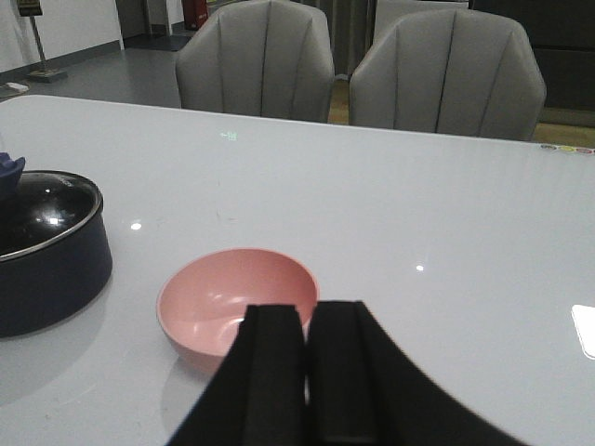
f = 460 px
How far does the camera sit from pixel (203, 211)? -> ~0.617 m
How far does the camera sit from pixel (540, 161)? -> ~0.760 m
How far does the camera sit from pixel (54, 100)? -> ~1.037 m
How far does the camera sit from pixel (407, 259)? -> ~0.527 m
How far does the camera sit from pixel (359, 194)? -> ~0.661 m
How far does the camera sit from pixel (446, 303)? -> ~0.463 m
